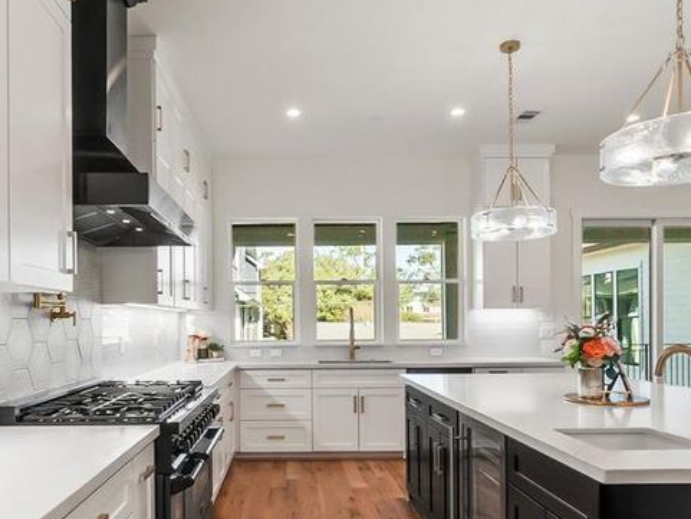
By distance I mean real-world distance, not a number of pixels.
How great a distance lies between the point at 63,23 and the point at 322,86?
2376 mm

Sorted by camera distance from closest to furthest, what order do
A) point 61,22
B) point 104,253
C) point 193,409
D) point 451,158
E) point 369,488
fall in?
1. point 61,22
2. point 193,409
3. point 104,253
4. point 369,488
5. point 451,158

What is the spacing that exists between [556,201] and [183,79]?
394cm

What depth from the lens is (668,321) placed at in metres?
6.00

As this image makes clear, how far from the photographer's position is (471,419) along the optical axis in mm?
2523

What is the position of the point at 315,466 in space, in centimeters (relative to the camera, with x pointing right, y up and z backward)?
(-28, -188, -490)

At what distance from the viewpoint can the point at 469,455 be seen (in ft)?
8.39

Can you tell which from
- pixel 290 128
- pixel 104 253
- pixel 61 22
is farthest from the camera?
pixel 290 128

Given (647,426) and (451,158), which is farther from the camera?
(451,158)

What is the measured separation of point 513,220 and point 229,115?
246cm

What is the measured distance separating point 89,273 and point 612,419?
2.72 metres

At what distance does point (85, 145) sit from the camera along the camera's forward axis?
7.82ft

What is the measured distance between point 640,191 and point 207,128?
439 cm

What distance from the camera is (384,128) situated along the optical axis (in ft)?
16.9

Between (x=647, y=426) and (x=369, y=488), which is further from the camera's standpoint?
(x=369, y=488)

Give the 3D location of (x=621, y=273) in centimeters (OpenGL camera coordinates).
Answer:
(286, -18, -612)

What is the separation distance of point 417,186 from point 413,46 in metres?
2.39

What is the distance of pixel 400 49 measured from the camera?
372 cm

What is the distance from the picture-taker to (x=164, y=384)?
3.04m

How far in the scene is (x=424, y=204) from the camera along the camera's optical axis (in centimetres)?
598

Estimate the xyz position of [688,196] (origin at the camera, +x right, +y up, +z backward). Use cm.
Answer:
(349, 61, -613)

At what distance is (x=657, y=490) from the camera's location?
150 cm

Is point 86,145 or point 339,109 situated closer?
point 86,145
